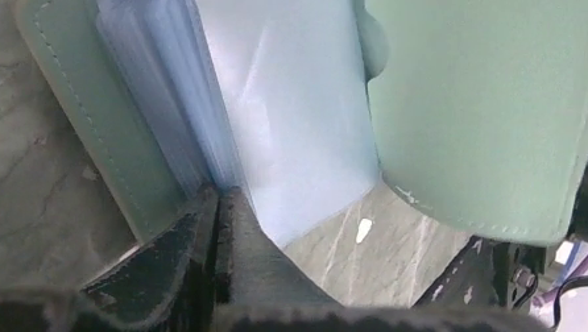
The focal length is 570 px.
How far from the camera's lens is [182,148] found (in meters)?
0.13

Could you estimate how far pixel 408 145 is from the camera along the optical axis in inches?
6.68

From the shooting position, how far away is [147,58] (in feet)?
0.37

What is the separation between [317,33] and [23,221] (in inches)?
3.17

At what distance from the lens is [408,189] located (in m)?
0.18

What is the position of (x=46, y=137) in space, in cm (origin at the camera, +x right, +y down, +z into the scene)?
(-5.3, -0.6, 11.9)

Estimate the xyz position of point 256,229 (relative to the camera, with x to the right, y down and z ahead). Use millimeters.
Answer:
(-7, 12, 110)

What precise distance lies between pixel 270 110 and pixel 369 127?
45 mm

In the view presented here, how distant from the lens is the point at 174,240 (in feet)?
0.34

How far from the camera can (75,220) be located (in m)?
0.13

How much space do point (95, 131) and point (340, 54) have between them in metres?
0.07

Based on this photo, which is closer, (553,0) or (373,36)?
(553,0)

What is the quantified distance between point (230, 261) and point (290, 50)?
59 millimetres

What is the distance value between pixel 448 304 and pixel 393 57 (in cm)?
20.0

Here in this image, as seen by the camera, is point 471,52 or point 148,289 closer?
point 148,289

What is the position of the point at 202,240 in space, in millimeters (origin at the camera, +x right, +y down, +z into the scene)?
(-17, 13, 103)

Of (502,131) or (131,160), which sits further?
(502,131)

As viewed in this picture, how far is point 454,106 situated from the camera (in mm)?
154

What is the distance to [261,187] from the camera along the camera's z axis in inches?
5.81

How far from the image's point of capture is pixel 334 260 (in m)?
0.22

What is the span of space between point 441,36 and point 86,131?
8.9 centimetres

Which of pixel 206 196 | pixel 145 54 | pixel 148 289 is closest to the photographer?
pixel 148 289

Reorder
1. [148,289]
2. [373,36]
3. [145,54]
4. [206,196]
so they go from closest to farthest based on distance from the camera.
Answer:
[148,289], [145,54], [206,196], [373,36]
